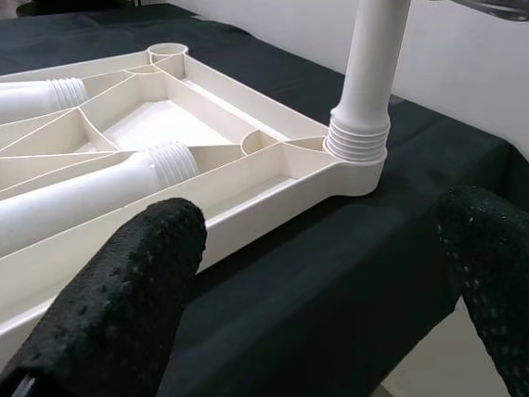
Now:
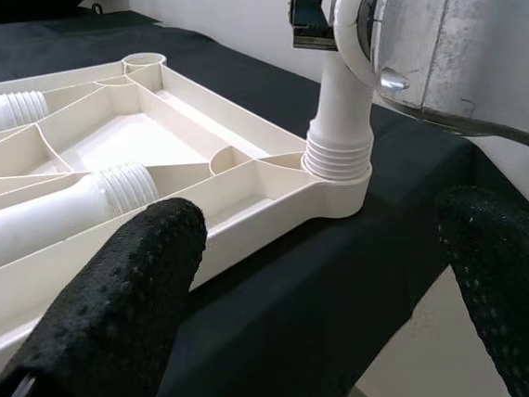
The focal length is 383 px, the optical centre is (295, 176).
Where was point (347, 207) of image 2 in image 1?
[365, 186]
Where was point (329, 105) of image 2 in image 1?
[351, 91]
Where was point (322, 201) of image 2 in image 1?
[342, 181]
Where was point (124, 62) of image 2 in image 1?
[149, 52]
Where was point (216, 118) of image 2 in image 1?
[241, 105]
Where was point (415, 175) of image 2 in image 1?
[430, 161]
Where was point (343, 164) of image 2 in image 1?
[362, 147]
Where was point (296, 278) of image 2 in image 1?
[317, 250]
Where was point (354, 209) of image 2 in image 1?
[370, 188]
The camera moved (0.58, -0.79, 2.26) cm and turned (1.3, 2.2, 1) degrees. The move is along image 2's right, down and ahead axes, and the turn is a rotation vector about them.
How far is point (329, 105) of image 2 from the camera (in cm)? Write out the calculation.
In image 1: (351, 91)
Lens distortion: small
Without the rotation = (351, 91) rotated by (-1.3, -2.2, -1) degrees = (334, 100)
Shift in x = 334 - 329 = 5 px, too small to triangulate
Depth by eye: about 25.4 cm
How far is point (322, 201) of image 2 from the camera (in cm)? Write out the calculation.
In image 1: (342, 181)
Lens distortion: small
Without the rotation = (342, 181) rotated by (-1.3, -2.2, -1) degrees = (327, 189)
Shift in y = 189 - 201 = -12 px
Pixels from centre = 189 - 176 = 13 px
Depth = (focal length * move down - pixels from centre * move ahead) / shift = (383 * (-0.79) - 13 * 2.26) / (-12) = (-302.57 - 29.38) / (-12) = -331.95 / (-12) = 27.7 cm
